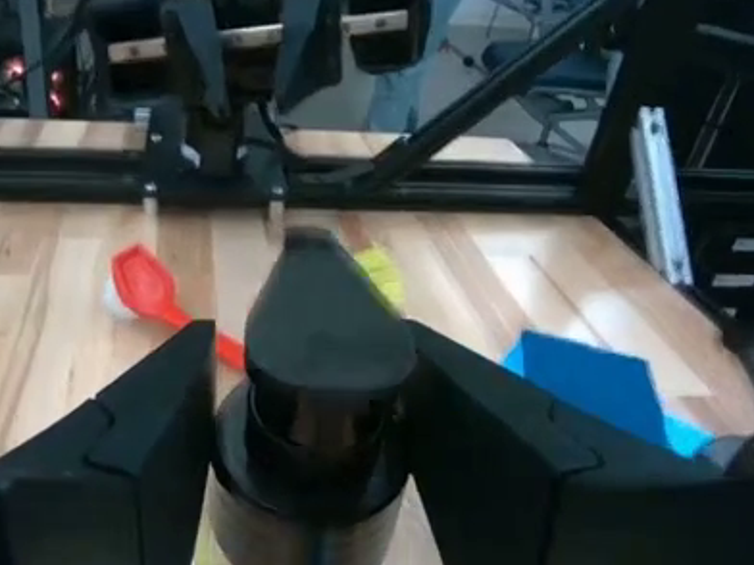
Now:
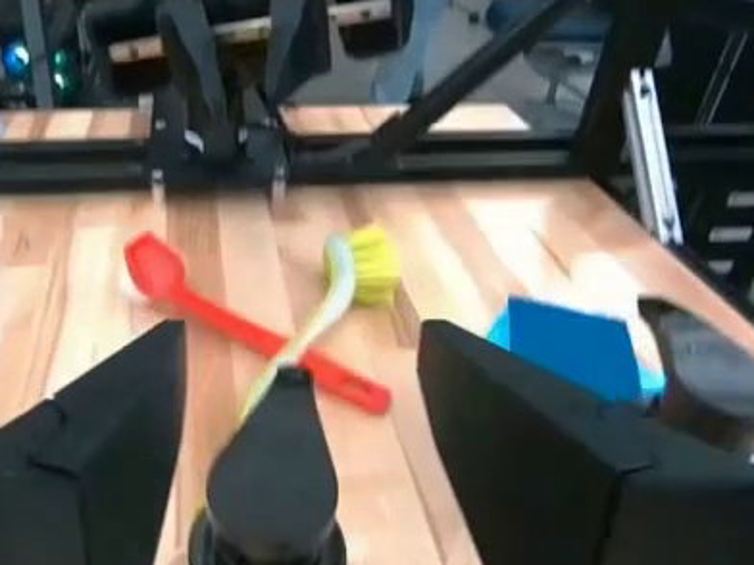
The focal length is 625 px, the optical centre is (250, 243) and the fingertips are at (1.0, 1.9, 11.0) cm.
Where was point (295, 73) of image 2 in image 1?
[304, 83]
